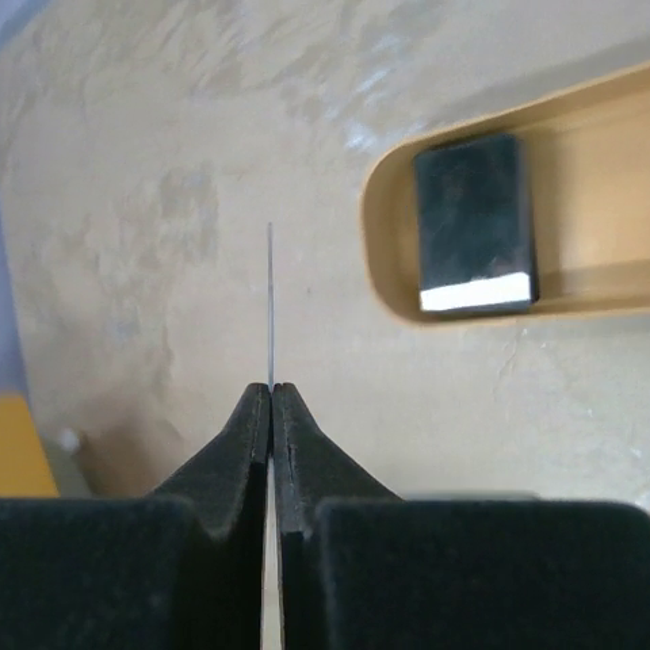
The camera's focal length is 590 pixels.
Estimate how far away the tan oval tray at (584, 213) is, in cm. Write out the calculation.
Actual size ≈ 10.6 cm
Edges: (567, 90), (599, 313)
Size in pixels = √((599 − 567)² + (313 − 90)²) = 225 px
Distance from the camera = focal length × actual size / size in pixels = 590 × 10.6 / 225 = 27.8 cm
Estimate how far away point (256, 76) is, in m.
0.429
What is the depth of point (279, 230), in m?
0.433
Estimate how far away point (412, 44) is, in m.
0.347
